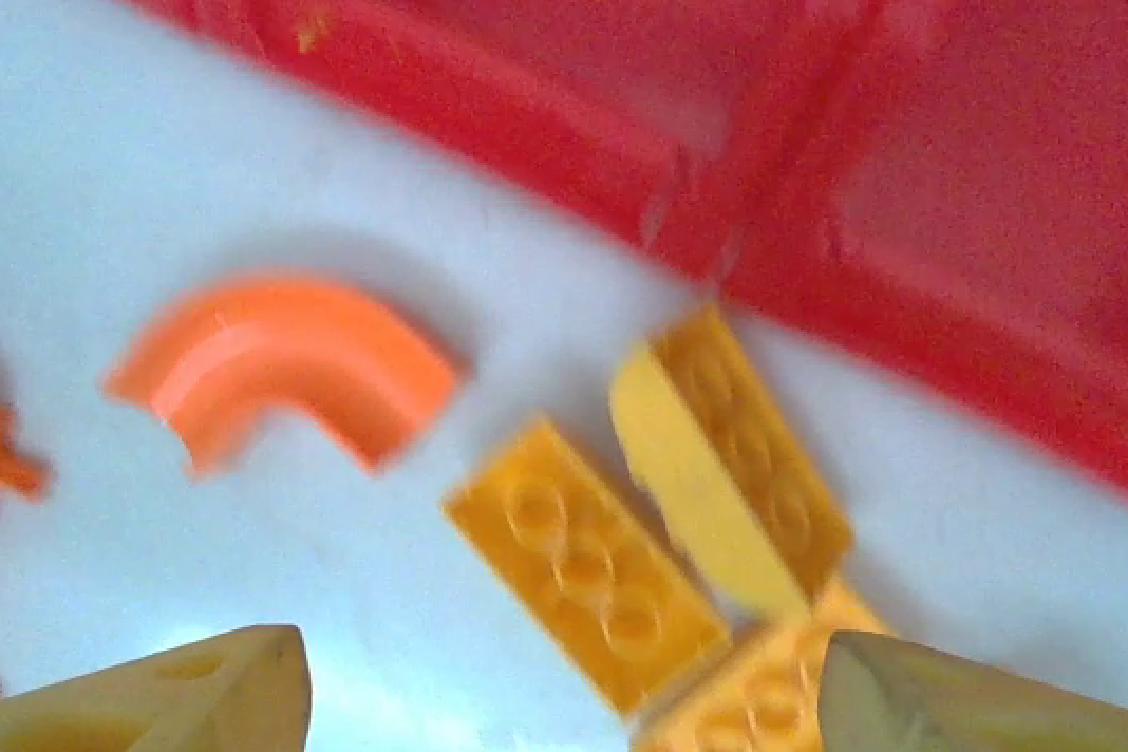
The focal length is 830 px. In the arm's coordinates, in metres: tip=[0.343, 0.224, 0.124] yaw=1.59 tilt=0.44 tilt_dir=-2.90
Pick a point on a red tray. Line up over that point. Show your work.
Red tray: pixel (725, 74)
Where the gripper would land: (606, 513)
Gap right in the image ≈ 0.026 m
Gap up in the image ≈ 0.099 m
Image right, in the arm's axes = (cos(yaw), sin(yaw)) = (cos(1.59), sin(1.59)) = (-0.019, 1.000)
Image up, in the arm's axes = (-sin(yaw), cos(yaw)) = (-1.000, -0.019)
Move = gap right · image right + gap up · image up = 0.026 · (-0.019, 1.000) + 0.099 · (-1.000, -0.019) = (-0.099, 0.024) m
New position = tip + move = (0.343, 0.224) + (-0.099, 0.024) = (0.244, 0.248) m
Distance to move = √((-0.099)² + 0.024²) = 0.102 m
Lined up to begin with (within 0.02 m)? 0.102 ≥ 0.02, so no
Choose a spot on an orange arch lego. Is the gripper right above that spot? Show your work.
Orange arch lego: pixel (256, 345)
Where the gripper would land: (606, 513)
Gap right in the image ≈ -0.083 m
Gap up in the image ≈ 0.036 m
Image right, in the arm's axes = (cos(yaw), sin(yaw)) = (cos(1.59), sin(1.59)) = (-0.019, 1.000)
Image up, in the arm's axes = (-sin(yaw), cos(yaw)) = (-1.000, -0.019)
Move = gap right · image right + gap up · image up = -0.083 · (-0.019, 1.000) + 0.036 · (-1.000, -0.019) = (-0.034, -0.084) m
New position = tip + move = (0.343, 0.224) + (-0.034, -0.084) = (0.309, 0.140) m
Distance to move = √((-0.034)² + (-0.084)²) = 0.091 m
Lined up (within 0.02 m)? 0.091 ≥ 0.02, so no
